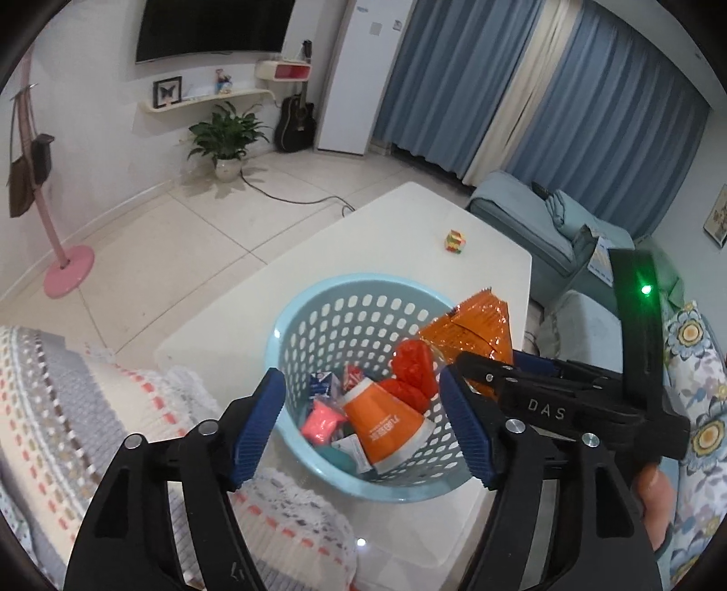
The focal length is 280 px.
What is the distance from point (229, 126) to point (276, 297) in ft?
4.679

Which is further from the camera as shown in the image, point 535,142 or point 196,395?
point 535,142

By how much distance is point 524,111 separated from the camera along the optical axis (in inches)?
65.54

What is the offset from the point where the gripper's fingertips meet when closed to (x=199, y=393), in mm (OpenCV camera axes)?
(-112, 28, 28)

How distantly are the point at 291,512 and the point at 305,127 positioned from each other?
2.589 meters

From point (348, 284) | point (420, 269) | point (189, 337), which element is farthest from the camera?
point (420, 269)

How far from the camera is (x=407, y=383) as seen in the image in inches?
15.02

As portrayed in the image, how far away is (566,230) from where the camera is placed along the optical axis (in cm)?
138.6

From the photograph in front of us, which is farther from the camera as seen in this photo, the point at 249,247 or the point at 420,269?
the point at 249,247

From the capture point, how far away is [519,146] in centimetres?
189.2

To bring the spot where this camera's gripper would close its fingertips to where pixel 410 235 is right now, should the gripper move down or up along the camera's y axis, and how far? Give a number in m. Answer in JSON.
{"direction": "up", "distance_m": 0.253}

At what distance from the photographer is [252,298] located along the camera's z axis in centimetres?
57.4

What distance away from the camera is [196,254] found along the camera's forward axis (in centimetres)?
114.3

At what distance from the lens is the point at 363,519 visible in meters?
0.334

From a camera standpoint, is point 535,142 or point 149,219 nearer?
point 149,219

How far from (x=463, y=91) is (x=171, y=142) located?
2.284 metres

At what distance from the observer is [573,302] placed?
110.1cm

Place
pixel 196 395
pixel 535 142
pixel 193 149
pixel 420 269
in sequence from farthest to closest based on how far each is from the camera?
pixel 535 142, pixel 193 149, pixel 420 269, pixel 196 395

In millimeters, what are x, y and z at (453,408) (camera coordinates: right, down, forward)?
(36, 43, 103)

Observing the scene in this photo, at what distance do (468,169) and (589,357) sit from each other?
6.681 ft

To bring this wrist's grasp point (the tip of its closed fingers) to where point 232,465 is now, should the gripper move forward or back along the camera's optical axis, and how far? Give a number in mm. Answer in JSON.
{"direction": "back", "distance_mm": 67}

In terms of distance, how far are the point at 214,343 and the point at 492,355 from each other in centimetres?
48.3

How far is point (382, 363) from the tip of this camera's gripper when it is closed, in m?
0.326

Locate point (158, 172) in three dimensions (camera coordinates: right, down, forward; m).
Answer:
(-1.292, -0.809, 1.261)

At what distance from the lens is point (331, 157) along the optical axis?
2217mm

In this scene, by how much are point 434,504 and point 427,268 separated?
622mm

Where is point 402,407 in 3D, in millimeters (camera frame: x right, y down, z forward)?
(46, 130, 325)
